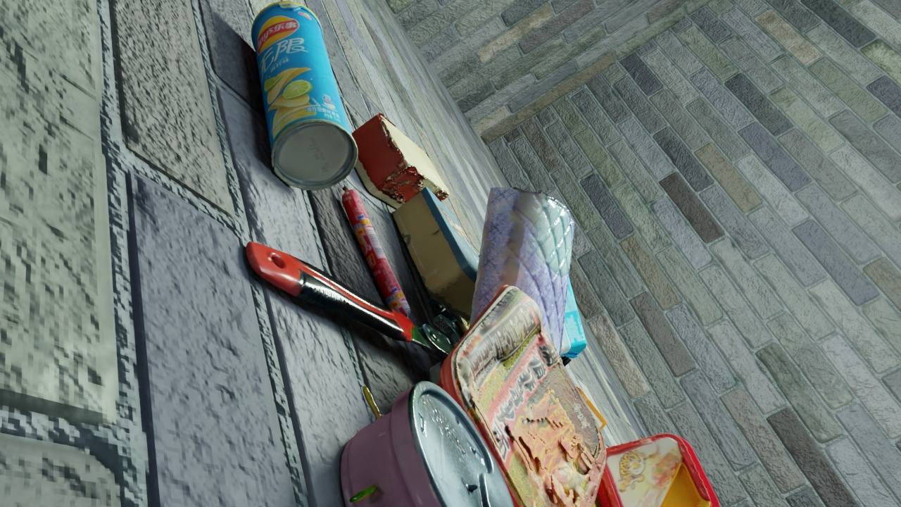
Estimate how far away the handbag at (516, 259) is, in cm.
66.2
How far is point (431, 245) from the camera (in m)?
0.72
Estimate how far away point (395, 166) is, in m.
0.79
